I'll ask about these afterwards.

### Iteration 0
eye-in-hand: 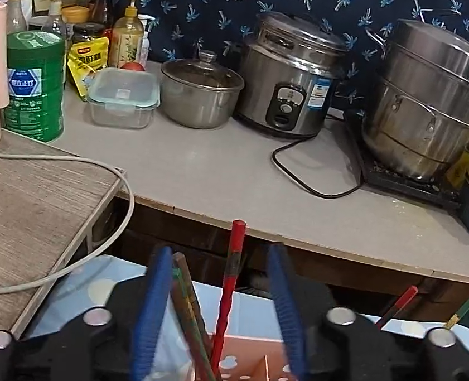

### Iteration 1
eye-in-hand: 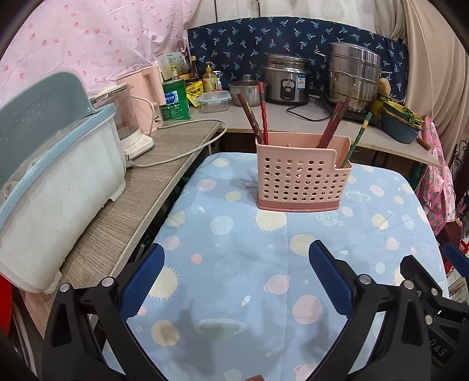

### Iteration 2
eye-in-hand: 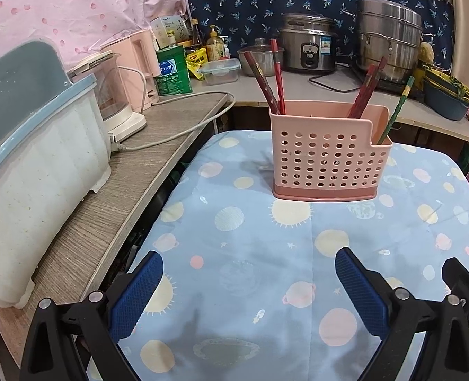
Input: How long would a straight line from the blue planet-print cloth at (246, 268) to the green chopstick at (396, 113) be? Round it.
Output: 32 centimetres.
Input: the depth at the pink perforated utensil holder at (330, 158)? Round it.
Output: 27 centimetres.
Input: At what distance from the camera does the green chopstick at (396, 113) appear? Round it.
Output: 24 centimetres.
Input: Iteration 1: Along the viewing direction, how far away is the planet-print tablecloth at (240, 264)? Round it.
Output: 29 centimetres.
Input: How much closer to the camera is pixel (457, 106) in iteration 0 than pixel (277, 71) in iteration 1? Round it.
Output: 11 centimetres.
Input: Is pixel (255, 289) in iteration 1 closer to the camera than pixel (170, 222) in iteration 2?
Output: Yes.
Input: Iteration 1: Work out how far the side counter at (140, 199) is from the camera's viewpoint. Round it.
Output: 33 centimetres.
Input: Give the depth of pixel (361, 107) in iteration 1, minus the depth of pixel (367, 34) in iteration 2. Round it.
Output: 12 centimetres.
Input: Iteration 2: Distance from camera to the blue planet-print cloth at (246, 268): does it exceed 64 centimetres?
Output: No.
